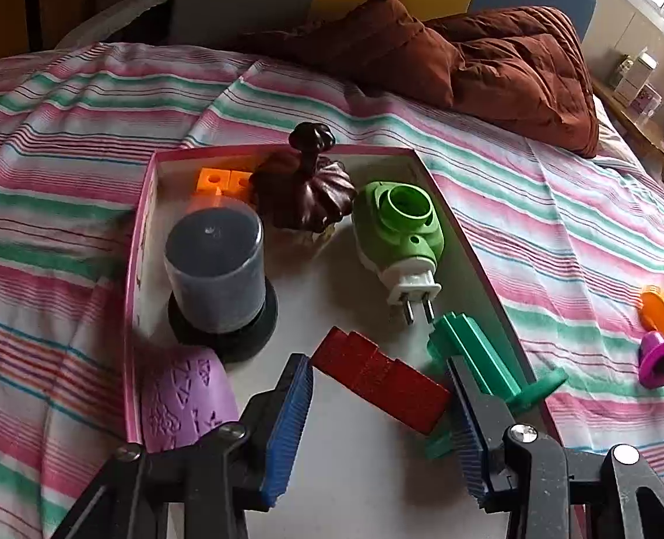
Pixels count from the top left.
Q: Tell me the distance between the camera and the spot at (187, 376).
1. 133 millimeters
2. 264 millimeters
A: 1
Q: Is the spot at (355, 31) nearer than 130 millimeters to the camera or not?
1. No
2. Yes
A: 1
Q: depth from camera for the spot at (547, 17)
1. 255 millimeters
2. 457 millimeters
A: 2
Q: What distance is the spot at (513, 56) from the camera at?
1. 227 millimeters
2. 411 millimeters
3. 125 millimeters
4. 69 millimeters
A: 2
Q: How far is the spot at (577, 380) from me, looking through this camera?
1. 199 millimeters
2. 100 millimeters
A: 1
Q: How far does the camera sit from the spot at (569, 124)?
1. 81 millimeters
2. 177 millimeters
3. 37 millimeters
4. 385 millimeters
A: 4
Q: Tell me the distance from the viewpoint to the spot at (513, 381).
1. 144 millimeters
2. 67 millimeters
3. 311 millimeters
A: 1
